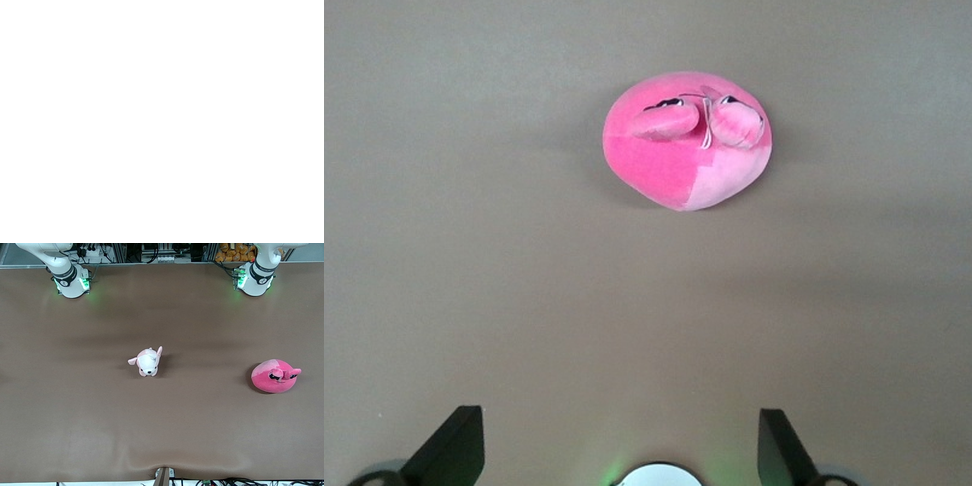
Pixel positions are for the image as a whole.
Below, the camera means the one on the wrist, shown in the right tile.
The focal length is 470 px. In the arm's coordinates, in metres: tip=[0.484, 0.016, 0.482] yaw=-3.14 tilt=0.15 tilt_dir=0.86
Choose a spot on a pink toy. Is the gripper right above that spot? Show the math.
Pink toy: at (686, 155)
Going straight down, the gripper lands at: (677, 238)
Error right in the picture ≈ 0.015 m
Error up in the picture ≈ 0.103 m
Picture right, in the arm's axes = (cos(yaw), sin(yaw)) = (cos(-3.14), sin(-3.14)) = (-1.000, -0.002)
Picture up, in the arm's axes = (-sin(yaw), cos(yaw)) = (0.002, -1.000)
Move = error right * picture right + error up * picture up = 0.015 * (-1.000, -0.002) + 0.103 * (0.002, -1.000) = (-0.015, -0.103) m
Target = tip + move = (0.484, 0.016) + (-0.015, -0.103) = (0.469, -0.087) m
Length of the move = sqrt((-0.015)^2 + (-0.103)^2) = 0.104 m
Lined up (within 0.02 m)? 0.104 >= 0.02, so no
